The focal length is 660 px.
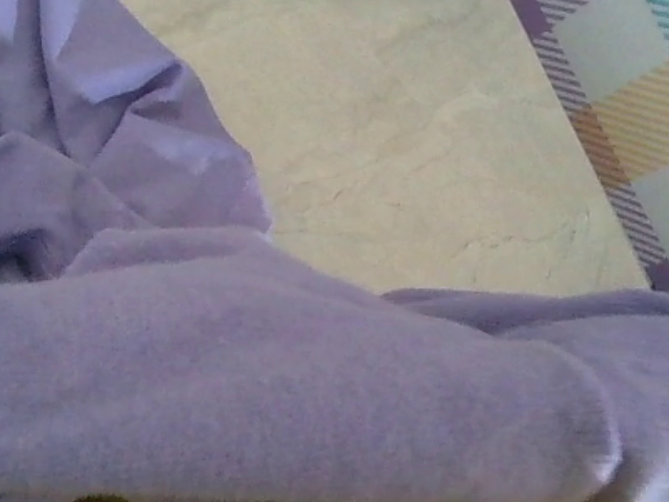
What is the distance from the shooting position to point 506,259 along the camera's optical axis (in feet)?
1.639

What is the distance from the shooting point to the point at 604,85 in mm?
667

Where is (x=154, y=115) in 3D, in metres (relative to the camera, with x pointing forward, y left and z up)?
(0.329, 0.092, 0.069)

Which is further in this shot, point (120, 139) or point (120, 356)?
point (120, 139)

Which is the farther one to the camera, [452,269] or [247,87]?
[452,269]

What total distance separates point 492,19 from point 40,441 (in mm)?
609

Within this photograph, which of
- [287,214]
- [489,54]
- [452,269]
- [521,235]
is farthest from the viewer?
[489,54]

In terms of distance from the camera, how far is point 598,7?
648 mm

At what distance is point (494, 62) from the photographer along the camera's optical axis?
57.6cm

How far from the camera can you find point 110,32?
32.6cm

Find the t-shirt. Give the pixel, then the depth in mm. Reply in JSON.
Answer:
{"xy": [237, 392], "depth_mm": 57}

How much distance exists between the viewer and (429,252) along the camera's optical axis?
0.451m

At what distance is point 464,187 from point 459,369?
0.447 m

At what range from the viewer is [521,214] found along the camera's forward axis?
528 mm

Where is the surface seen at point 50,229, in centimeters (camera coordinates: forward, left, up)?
(23.4, 10.4, 0.8)

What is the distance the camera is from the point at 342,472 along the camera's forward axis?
0.056 metres

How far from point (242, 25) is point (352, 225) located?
0.476 feet

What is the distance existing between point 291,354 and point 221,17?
384mm
